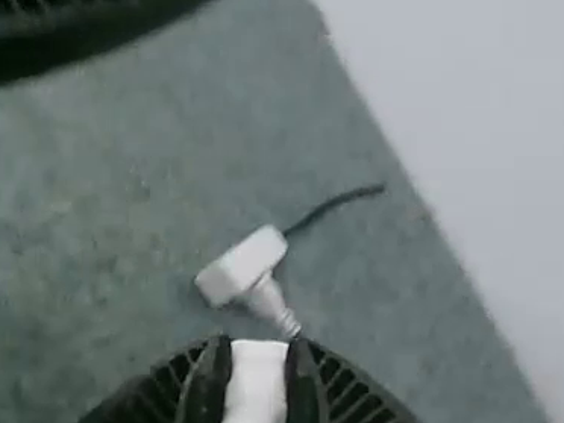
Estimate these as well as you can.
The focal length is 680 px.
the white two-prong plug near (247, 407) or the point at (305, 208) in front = The white two-prong plug near (247, 407)
